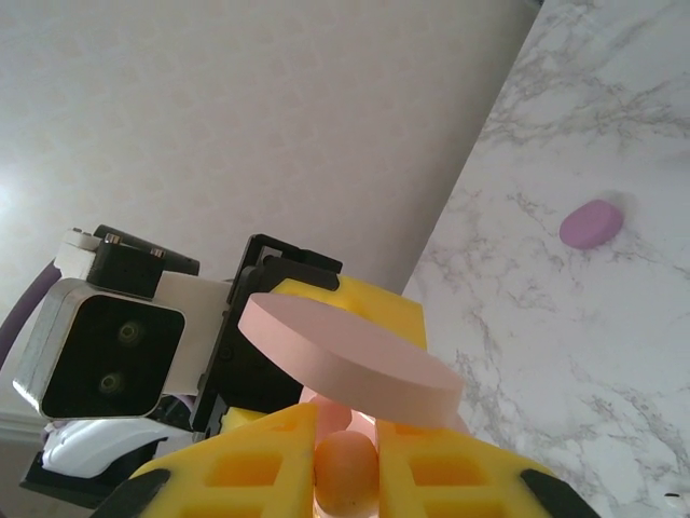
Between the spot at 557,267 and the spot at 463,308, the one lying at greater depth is the spot at 463,308.
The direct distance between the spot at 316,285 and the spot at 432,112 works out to 65.3 cm.
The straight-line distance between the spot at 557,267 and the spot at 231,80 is 52.1 cm.
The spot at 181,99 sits 61.6 cm from the camera.
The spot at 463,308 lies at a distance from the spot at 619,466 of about 28.0 cm.
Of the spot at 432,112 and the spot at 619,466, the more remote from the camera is the spot at 432,112.
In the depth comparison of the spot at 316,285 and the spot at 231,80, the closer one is the spot at 316,285.
